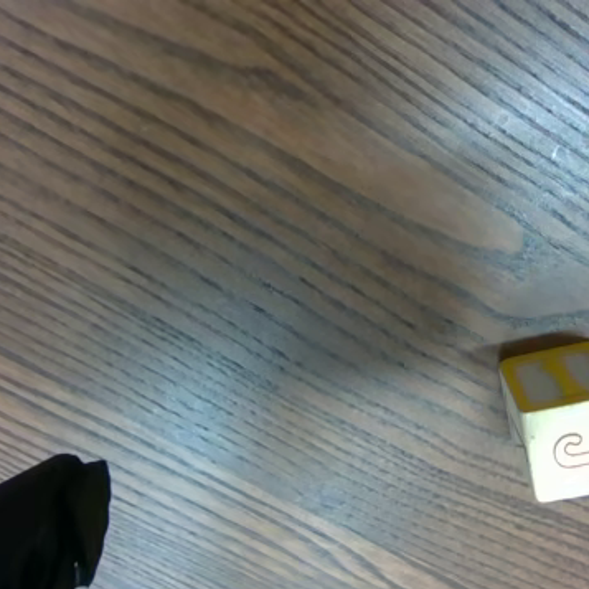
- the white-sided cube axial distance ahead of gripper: 46 mm
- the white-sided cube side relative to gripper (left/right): right
